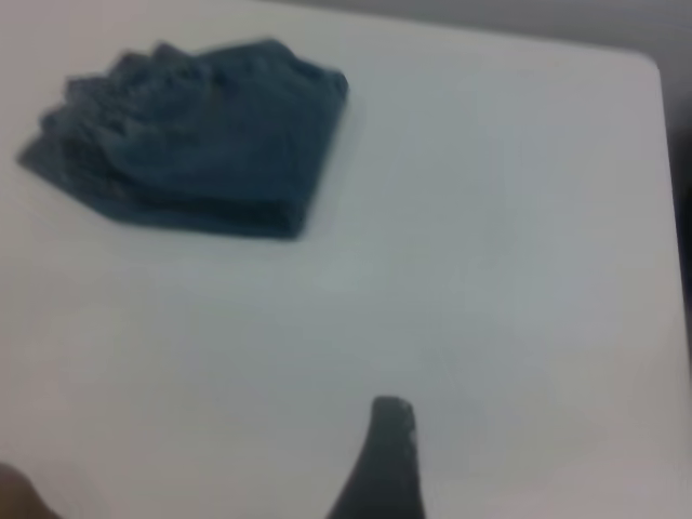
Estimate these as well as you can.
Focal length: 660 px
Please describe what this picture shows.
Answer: A folded, slightly crumpled piece of dark blue fabric lies on a white tabletop, with a dark gripper finger visible at the bottom edge.
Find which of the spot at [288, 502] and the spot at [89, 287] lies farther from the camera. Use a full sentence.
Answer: When the spot at [288, 502] and the spot at [89, 287] are compared by camera distance, the farther is the spot at [89, 287].
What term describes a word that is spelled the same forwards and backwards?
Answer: A palindrome
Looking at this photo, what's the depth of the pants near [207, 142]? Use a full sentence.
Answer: Looking through the camera, the pants near [207, 142] is about 579 mm away.
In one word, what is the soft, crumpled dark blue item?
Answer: Cloth
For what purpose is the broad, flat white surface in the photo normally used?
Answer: Placing things on
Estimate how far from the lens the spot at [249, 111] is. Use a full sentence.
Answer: The range from the camera to the spot at [249, 111] is 596 mm.
